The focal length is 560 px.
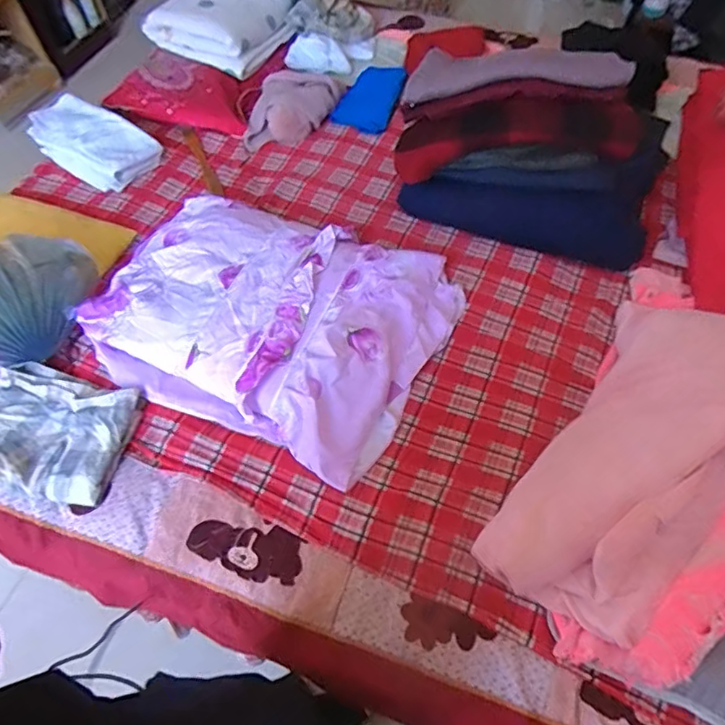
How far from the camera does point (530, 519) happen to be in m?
0.912

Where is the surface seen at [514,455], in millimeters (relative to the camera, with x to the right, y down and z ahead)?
(293, 179, 1053)

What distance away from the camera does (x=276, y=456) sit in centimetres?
106.1

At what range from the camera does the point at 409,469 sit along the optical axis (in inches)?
40.95

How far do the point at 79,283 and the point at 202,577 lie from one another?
737 mm

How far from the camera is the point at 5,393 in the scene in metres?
1.164

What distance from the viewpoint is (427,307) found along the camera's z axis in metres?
1.209

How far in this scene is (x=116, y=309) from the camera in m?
1.221

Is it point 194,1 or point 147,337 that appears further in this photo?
point 194,1

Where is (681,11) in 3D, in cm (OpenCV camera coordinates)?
(127.0, -139.4, 219.7)

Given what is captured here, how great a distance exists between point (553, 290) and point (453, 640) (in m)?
0.772

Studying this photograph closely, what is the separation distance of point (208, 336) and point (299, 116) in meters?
0.832

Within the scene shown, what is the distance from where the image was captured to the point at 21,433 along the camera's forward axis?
1.134 meters

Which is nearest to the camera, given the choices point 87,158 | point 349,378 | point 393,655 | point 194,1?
point 393,655

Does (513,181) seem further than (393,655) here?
Yes

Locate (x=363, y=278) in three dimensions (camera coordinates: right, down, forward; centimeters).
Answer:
(0.4, -17.9, 119.5)

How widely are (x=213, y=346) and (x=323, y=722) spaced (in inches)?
33.86

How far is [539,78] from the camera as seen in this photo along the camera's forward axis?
3.863 ft

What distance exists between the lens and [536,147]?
4.068 ft

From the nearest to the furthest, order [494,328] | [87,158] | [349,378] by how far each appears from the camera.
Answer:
[349,378] < [494,328] < [87,158]

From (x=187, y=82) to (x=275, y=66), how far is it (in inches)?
11.96

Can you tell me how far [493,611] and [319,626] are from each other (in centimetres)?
29.1

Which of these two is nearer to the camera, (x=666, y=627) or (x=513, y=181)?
(x=666, y=627)
